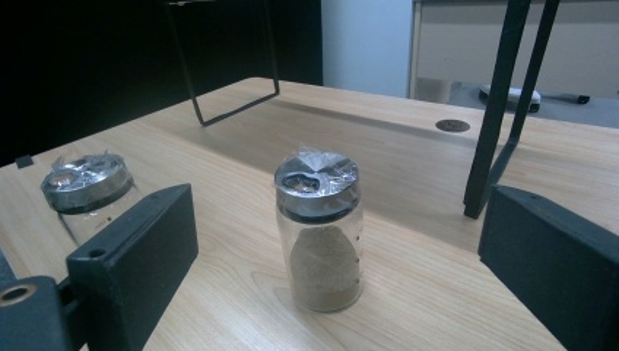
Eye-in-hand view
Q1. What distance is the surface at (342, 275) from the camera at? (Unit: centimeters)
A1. Around 25.4cm.

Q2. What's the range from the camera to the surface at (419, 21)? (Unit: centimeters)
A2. Close to 160.8cm.

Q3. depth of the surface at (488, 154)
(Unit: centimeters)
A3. Depth: 30.3cm.

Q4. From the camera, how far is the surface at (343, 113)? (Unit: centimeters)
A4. Close to 67.0cm.

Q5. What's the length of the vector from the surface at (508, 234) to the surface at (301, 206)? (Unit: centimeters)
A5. It's about 14.9cm.

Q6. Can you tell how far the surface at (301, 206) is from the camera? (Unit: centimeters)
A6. The depth is 22.2cm.

